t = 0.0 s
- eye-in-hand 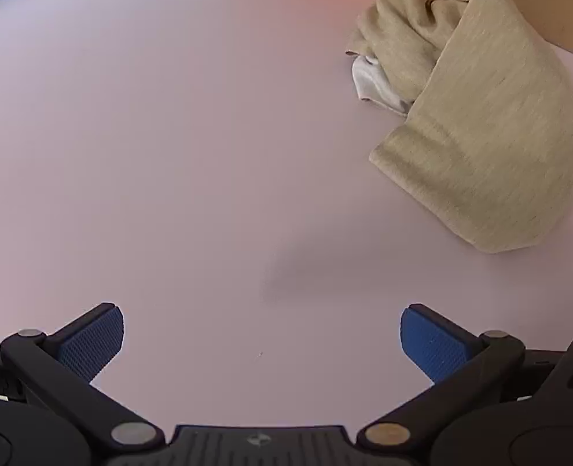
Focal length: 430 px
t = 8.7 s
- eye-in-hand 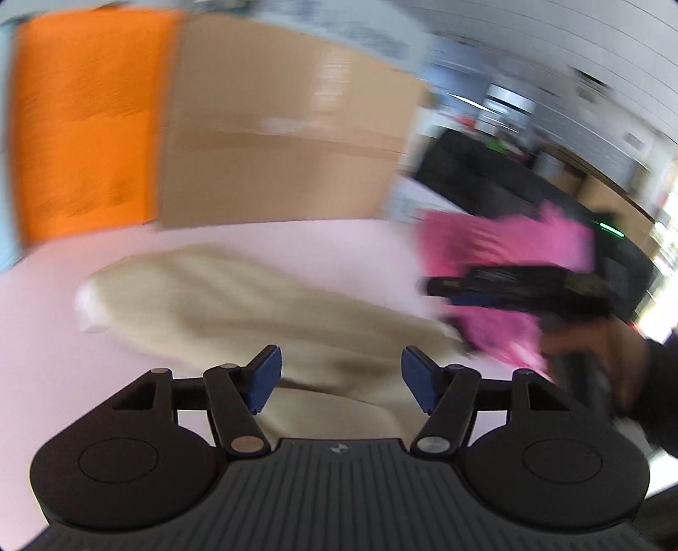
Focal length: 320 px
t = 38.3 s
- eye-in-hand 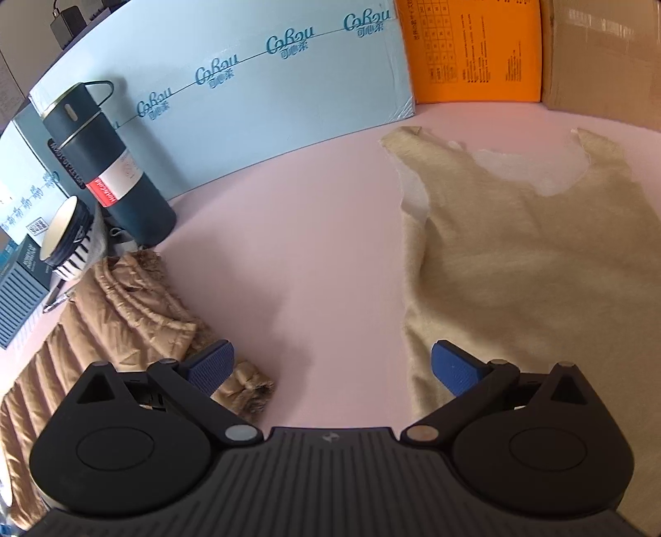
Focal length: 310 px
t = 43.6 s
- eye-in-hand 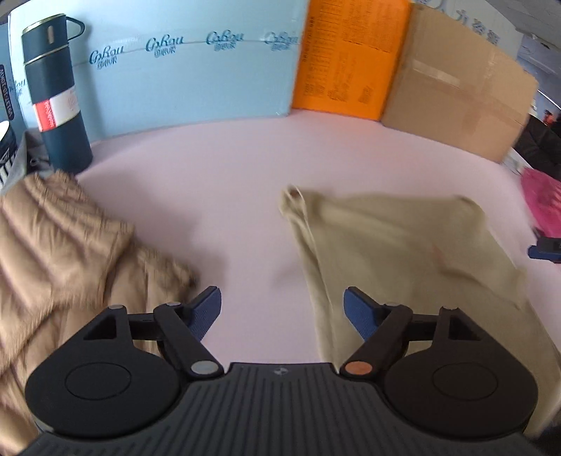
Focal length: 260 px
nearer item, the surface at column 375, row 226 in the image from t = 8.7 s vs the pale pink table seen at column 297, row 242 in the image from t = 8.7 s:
the pale pink table seen at column 297, row 242 in the image from t = 8.7 s
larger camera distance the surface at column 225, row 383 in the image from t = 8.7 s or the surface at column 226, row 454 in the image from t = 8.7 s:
the surface at column 225, row 383 in the image from t = 8.7 s
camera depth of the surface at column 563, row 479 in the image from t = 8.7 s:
4.2 centimetres
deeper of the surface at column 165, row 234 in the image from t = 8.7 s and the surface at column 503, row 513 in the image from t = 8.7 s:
the surface at column 165, row 234 in the image from t = 8.7 s
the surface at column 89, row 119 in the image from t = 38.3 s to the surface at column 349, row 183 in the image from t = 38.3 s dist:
30.6 centimetres
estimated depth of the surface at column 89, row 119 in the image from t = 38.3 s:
22.4 centimetres
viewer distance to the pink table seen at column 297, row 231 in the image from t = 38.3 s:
30.1 centimetres
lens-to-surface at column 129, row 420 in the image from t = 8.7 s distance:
5.9 centimetres
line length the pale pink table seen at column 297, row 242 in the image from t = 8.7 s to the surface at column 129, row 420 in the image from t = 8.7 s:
34.7 centimetres
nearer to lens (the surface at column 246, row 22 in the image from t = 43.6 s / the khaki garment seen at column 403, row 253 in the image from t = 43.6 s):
the khaki garment seen at column 403, row 253 in the image from t = 43.6 s
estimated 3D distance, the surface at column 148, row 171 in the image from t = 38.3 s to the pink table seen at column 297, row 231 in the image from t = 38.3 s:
27.4 centimetres
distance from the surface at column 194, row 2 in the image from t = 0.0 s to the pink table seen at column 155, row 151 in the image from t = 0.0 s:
15.6 centimetres
